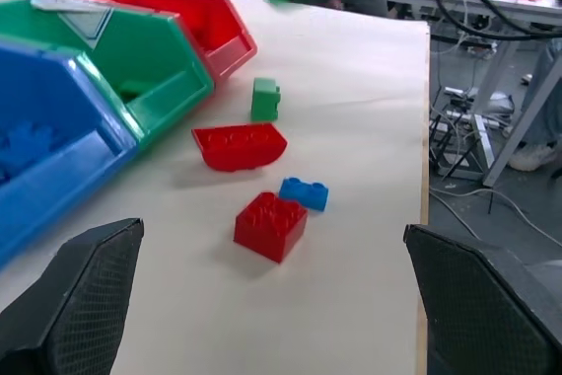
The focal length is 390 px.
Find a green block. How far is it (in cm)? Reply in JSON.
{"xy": [267, 95], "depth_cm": 33.8}
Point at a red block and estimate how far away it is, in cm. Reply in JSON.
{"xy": [271, 225], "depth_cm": 21.2}
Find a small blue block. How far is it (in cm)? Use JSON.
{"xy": [311, 195], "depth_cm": 25.1}
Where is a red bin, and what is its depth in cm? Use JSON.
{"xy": [212, 25], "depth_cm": 42.7}
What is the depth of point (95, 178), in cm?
21.3
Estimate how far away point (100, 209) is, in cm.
24.1
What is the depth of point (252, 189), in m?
0.264
